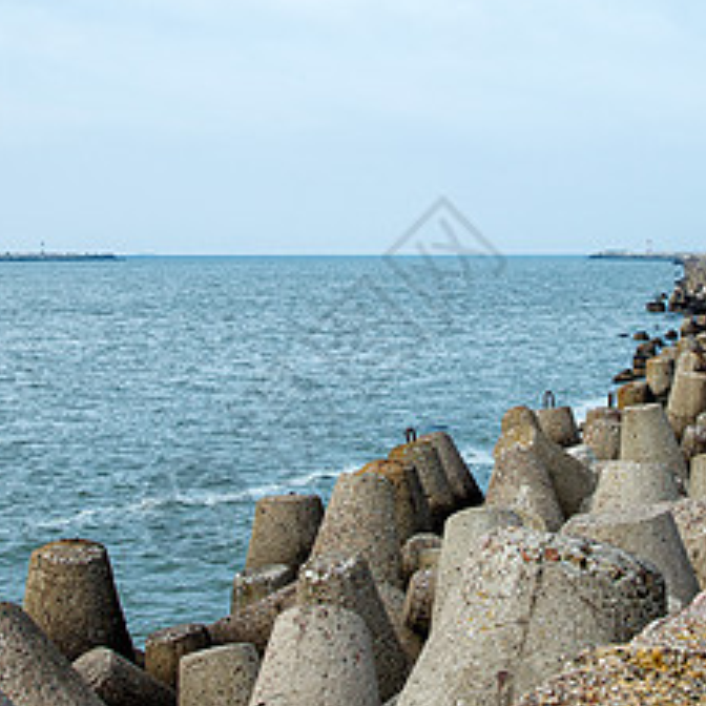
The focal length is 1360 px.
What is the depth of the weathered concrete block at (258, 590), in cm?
800.8
